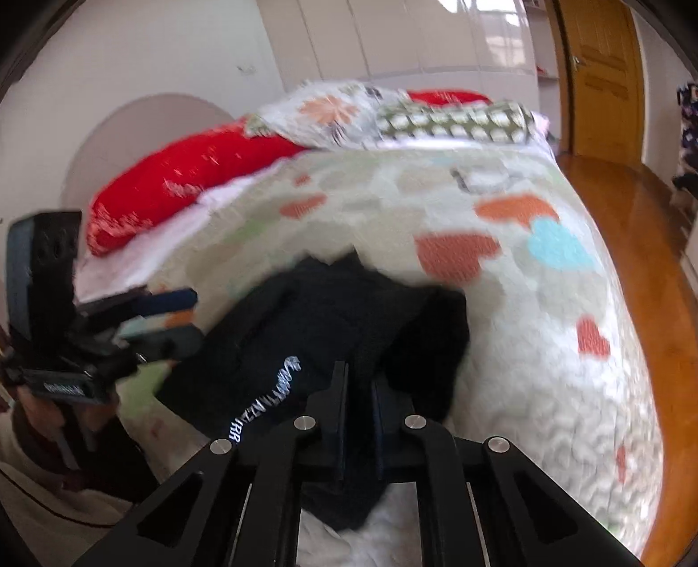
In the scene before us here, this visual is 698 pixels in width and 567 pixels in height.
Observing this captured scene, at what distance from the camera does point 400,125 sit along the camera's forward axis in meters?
0.620

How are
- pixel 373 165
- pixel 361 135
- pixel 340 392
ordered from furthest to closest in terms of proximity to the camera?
pixel 361 135 > pixel 373 165 > pixel 340 392

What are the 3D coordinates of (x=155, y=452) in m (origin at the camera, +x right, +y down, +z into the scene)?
(-0.190, 0.159, 0.176)

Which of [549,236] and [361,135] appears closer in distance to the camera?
[549,236]

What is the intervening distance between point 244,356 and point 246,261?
0.784 ft

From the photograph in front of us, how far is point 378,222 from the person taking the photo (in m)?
0.359

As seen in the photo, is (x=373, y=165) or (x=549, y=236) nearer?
(x=549, y=236)

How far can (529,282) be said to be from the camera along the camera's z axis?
21.9 centimetres

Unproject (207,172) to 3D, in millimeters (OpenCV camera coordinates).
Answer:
(-456, -363, 753)

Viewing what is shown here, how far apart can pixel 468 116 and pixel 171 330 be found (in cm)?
70.8

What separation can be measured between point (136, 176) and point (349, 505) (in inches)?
41.76

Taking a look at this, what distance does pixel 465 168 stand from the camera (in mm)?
432

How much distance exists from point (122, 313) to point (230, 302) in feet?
0.507

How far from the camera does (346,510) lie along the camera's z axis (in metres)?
0.115

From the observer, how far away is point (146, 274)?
0.494 metres

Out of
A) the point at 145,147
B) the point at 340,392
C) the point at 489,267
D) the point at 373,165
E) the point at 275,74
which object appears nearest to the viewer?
the point at 340,392

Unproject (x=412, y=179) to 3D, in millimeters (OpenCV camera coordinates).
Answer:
(108, -179, 439)

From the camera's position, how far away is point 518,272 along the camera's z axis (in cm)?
23.1

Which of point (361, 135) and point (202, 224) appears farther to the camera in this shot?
point (361, 135)

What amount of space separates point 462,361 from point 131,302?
26.6 cm

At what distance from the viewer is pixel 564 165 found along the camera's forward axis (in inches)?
60.59

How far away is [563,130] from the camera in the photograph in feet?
5.393

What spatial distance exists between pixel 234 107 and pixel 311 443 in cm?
236.2
